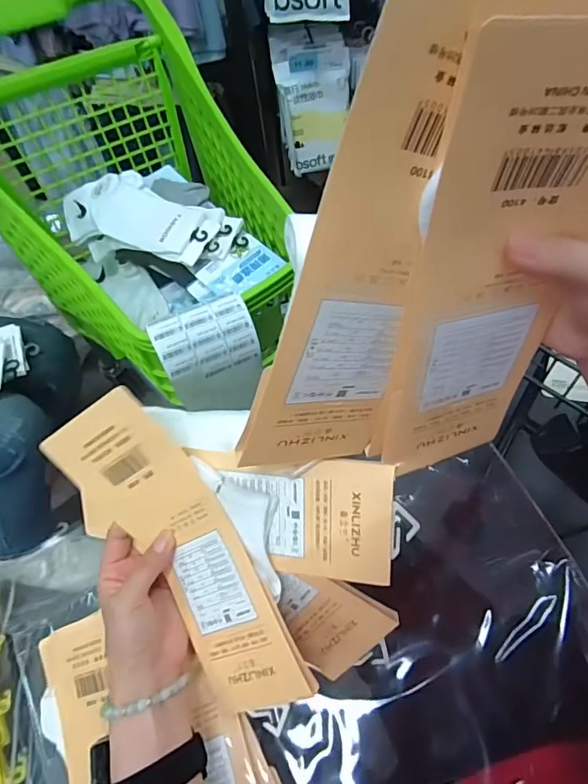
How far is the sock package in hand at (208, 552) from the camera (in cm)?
33.9
